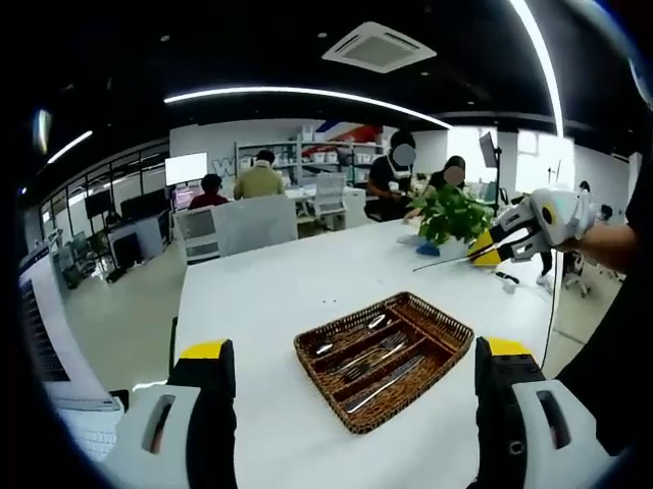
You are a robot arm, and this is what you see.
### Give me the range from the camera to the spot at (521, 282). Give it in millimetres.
Approx. 668mm.

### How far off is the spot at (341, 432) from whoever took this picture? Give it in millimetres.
Approx. 270mm.

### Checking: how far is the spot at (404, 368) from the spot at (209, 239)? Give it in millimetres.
Approx. 2094mm.

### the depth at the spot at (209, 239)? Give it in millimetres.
Approx. 1831mm.

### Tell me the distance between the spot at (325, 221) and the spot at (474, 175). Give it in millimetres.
Approx. 3864mm.

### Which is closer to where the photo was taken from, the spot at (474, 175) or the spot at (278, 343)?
The spot at (278, 343).

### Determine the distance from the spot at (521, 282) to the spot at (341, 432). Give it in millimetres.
Approx. 856mm.

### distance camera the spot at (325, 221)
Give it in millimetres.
Approx. 3362mm.

